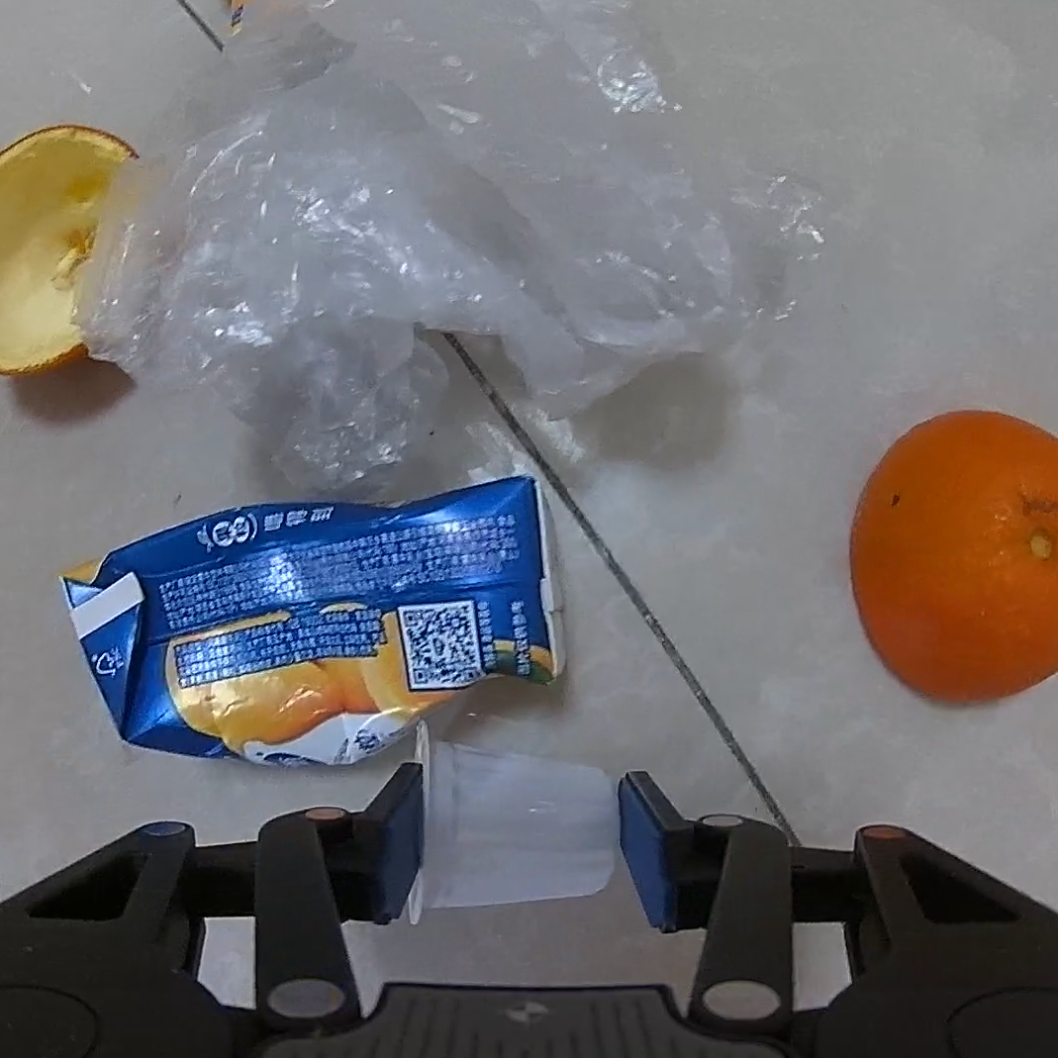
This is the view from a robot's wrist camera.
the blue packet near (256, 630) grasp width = 5.9 centimetres
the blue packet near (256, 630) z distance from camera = 15.5 centimetres
